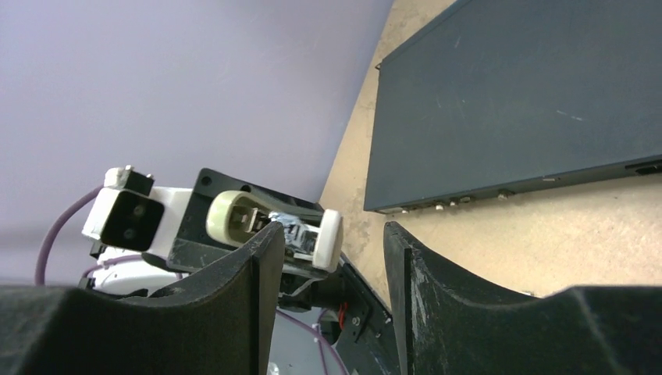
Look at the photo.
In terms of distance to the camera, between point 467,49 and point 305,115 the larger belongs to point 305,115.
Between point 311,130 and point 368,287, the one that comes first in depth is point 368,287.
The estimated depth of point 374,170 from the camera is 559 mm.
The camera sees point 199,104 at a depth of 698 mm.
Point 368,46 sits 795 mm from the camera.
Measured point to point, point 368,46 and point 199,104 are 404 mm apart.
